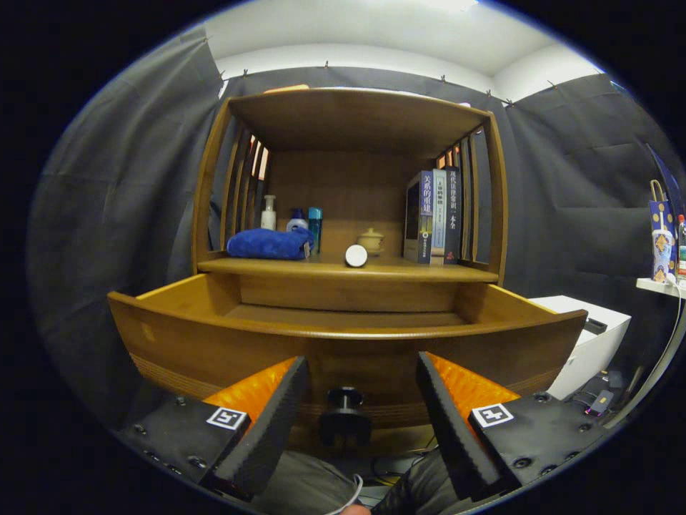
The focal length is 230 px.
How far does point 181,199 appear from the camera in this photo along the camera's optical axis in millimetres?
934

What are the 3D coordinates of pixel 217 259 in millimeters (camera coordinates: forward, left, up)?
(450, 268, -2)

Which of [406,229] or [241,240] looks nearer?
[241,240]

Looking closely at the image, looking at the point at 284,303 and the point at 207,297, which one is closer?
the point at 207,297

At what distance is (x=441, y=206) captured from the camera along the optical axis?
0.477 metres

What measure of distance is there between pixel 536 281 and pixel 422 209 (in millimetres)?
1213

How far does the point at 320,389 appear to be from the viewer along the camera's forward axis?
0.494ft

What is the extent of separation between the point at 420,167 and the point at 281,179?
44.2 centimetres

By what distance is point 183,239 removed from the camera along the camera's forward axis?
0.945 m

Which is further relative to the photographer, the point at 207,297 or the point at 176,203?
the point at 176,203

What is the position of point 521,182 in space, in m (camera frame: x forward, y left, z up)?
(1.042, -1.057, 0.540)

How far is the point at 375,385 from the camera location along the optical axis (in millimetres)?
148

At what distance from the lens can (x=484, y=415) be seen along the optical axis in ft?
0.185

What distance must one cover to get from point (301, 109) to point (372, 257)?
45.0 centimetres

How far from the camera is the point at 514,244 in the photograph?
3.495ft

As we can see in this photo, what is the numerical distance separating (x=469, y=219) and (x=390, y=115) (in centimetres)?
32.9

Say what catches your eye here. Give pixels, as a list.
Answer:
- pulled-out drawer (200, 336)

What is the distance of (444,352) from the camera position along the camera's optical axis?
0.476 feet
